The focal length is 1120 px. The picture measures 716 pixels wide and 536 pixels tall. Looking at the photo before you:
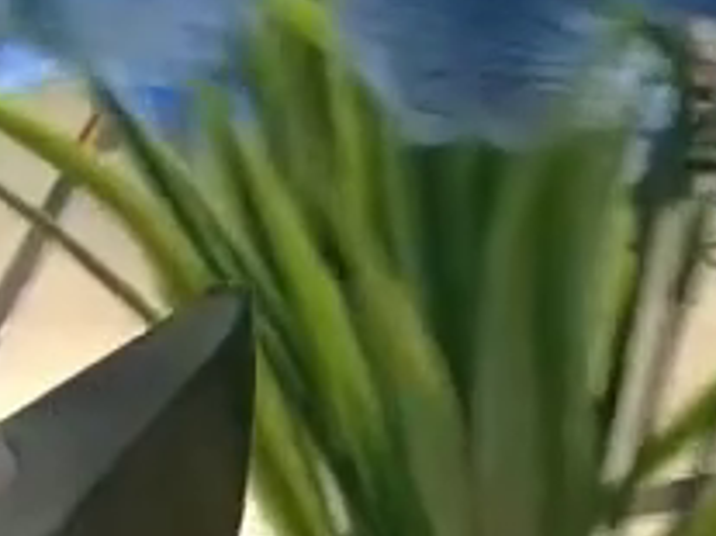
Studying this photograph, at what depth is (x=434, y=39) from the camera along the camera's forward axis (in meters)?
0.091

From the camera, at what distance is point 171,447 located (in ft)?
0.264

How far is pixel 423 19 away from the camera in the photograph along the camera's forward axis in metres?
0.091

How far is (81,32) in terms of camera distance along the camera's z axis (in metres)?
0.096

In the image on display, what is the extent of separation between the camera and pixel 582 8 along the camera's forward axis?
8.8 cm
